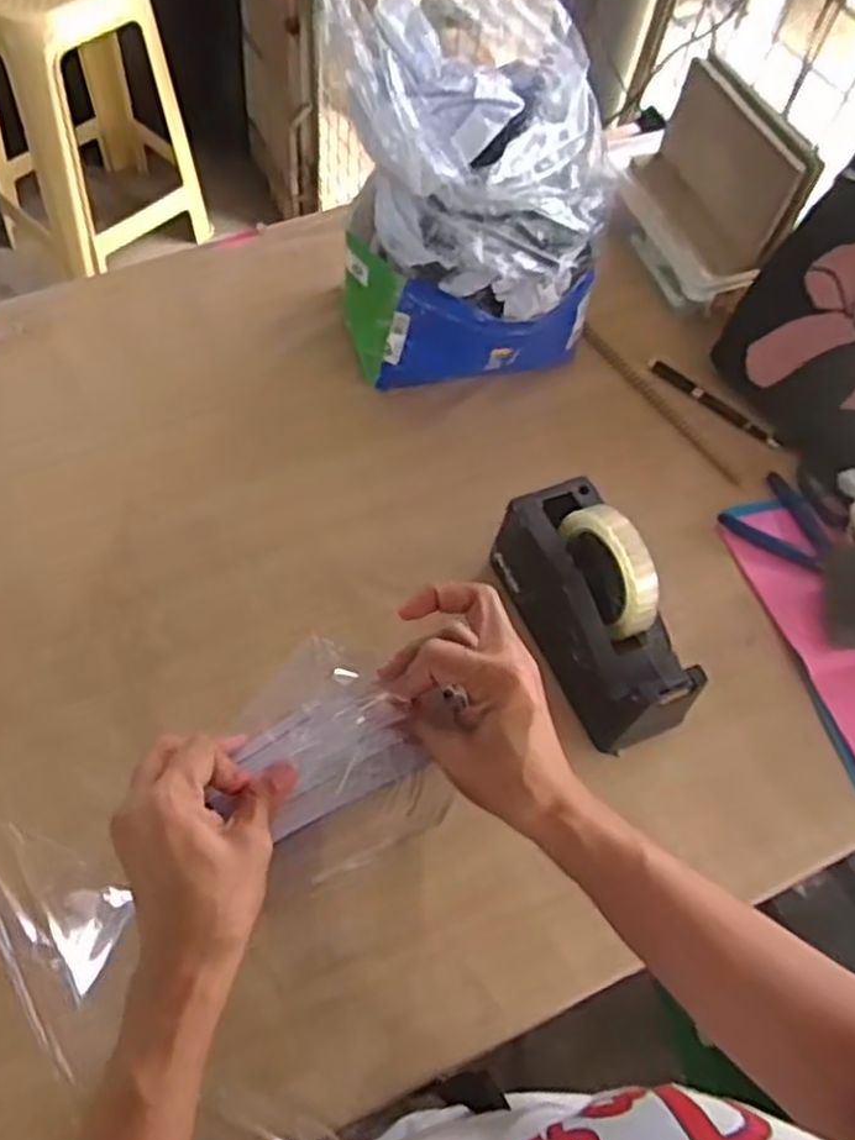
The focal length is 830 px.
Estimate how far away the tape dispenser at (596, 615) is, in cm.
64.0
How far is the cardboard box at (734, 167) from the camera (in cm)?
85.0
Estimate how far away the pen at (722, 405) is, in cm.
81.8
